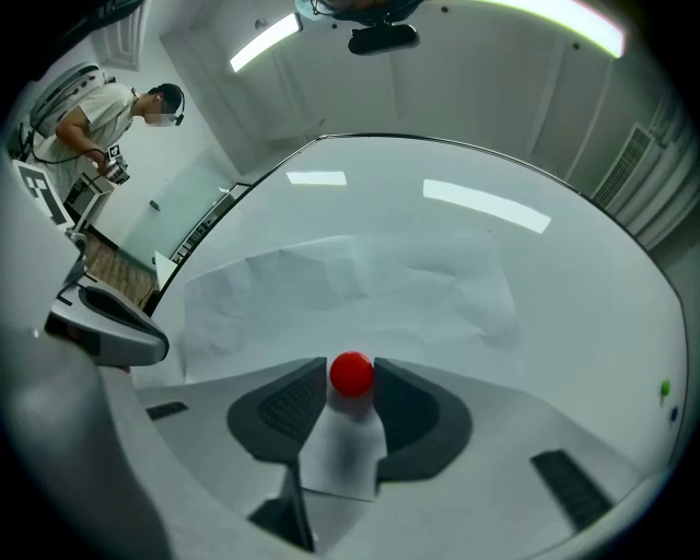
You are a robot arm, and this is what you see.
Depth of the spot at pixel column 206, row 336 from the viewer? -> Around 0.132 m
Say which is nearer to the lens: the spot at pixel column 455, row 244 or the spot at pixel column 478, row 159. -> The spot at pixel column 455, row 244
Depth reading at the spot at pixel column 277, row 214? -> Around 0.221 m
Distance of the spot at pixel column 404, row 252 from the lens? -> Around 0.143 m
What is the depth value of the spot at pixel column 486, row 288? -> Around 0.111 m
